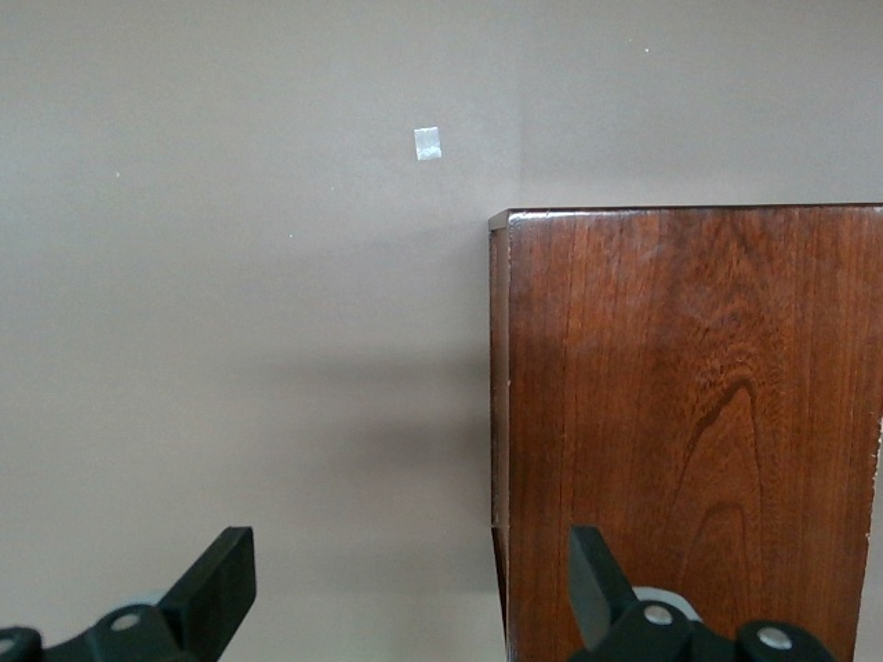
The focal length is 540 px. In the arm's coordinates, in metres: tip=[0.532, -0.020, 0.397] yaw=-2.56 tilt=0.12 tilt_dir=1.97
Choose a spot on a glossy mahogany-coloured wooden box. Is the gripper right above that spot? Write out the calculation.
Glossy mahogany-coloured wooden box: pixel (687, 366)
Where the gripper would land: (443, 318)
Offset right in the image ≈ 0.167 m
Offset up in the image ≈ 0.001 m
Image right, in the arm's axes = (cos(yaw), sin(yaw)) = (cos(-2.56), sin(-2.56)) = (-0.836, -0.549)
Image up, in the arm's axes = (-sin(yaw), cos(yaw)) = (0.549, -0.836)
Move = offset right * image right + offset up * image up = 0.167 * (-0.836, -0.549) + 0.001 * (0.549, -0.836) = (-0.139, -0.093) m
Goal = tip + move = (0.532, -0.020) + (-0.139, -0.093) = (0.393, -0.113) m
Distance to move = sqrt((-0.139)^2 + (-0.093)^2) = 0.167 m
Lined up (within 0.02 m)? 0.167 >= 0.02, so no
